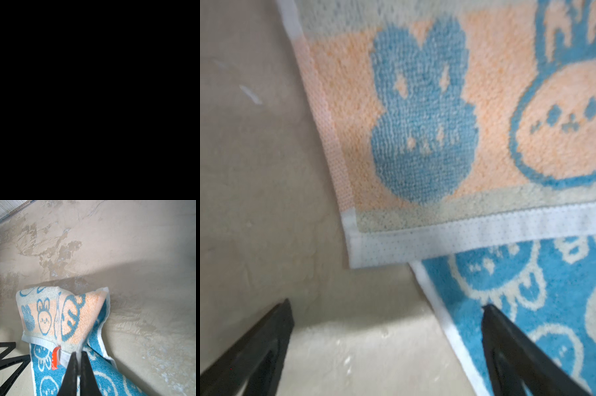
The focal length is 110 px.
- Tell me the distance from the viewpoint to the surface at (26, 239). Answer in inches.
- The depth is 12.2 inches.
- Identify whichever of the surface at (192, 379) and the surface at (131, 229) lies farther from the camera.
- The surface at (131, 229) is more distant.
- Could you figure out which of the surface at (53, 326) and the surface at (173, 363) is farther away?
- the surface at (53, 326)
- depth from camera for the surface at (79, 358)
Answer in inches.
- About 3.5 inches from the camera.
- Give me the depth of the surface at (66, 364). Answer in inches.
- It's about 5.9 inches away.
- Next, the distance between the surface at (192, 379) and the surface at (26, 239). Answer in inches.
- Straight line: 17.7 inches.
